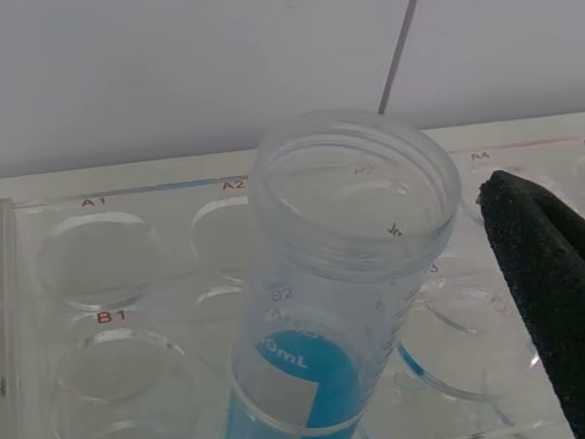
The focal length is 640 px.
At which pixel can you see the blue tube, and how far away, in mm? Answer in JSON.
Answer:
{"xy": [317, 354], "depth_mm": 108}

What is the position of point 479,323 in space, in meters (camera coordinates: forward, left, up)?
(0.239, -0.064, -0.037)

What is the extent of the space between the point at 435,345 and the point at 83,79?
0.166 metres

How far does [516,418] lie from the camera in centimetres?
21.5

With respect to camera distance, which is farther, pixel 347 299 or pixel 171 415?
pixel 171 415

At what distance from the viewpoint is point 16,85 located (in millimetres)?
238

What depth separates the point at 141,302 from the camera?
6.49 inches

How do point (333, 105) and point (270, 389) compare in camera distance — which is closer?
point (270, 389)

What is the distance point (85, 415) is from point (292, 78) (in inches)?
6.93

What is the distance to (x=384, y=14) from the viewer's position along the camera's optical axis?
0.926 feet

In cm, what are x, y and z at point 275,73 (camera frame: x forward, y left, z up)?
(28.2, 0.9, 6.4)

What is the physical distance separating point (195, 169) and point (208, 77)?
4.3 cm

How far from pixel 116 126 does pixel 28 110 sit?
38 mm

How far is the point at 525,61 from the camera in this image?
335mm

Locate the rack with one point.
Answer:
(16,373)

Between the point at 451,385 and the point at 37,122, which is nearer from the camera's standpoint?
the point at 451,385

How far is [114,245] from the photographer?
15.9 cm

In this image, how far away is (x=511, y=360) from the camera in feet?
0.752

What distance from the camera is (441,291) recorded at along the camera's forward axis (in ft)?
0.809
